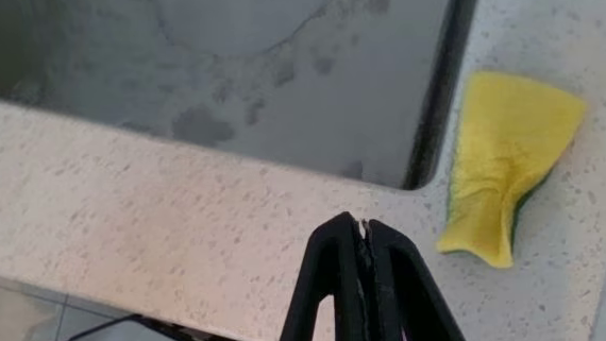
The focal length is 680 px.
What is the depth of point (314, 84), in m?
0.613
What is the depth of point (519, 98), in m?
0.355
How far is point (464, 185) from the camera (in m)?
0.362
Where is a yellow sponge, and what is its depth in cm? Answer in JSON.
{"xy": [518, 116], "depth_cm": 35.4}
